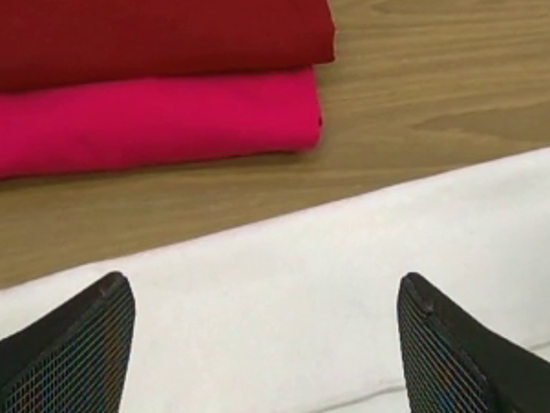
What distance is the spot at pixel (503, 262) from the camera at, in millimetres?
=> ~377mm
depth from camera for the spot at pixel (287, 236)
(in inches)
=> ~15.1in
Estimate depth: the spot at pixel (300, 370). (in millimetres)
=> ~351mm
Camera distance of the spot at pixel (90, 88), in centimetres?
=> ~39.2cm
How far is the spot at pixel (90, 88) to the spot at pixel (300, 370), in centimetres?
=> ~18.8cm
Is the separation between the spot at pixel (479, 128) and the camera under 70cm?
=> Yep
